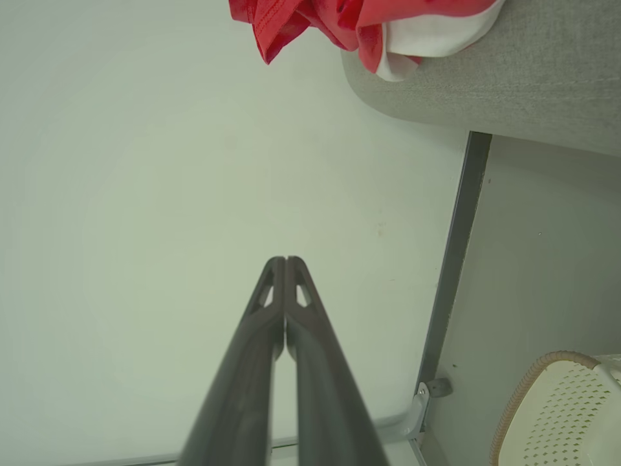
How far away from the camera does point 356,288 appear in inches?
28.26

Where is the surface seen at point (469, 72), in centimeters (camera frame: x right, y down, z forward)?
(9.9, -10.1, 20.6)

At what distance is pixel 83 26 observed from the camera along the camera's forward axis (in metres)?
0.449

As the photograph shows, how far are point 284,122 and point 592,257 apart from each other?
0.519 m

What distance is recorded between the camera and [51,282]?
0.573m

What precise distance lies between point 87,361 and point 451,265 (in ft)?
2.785

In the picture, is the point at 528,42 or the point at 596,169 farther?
the point at 596,169

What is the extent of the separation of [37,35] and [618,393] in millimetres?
843

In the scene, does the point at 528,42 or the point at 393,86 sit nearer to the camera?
the point at 528,42

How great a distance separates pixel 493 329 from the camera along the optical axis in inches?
26.07

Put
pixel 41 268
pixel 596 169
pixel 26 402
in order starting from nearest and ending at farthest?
pixel 596 169 < pixel 41 268 < pixel 26 402

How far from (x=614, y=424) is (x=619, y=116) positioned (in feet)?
1.676

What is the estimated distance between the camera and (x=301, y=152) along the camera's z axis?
0.579 m

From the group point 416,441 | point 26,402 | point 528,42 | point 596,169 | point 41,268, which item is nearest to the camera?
point 528,42

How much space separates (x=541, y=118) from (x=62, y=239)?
0.692 metres

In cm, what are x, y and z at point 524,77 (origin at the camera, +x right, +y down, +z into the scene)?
(11.1, -8.1, 17.0)

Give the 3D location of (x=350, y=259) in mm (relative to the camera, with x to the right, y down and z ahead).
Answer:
(84, 56, 685)

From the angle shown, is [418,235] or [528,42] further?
[418,235]

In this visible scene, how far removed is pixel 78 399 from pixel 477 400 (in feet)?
3.097

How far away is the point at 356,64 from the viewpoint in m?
0.395

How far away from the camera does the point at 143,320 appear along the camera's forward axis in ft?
2.130

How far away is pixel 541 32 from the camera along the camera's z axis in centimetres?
14.8

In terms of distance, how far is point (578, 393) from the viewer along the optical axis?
1.289ft
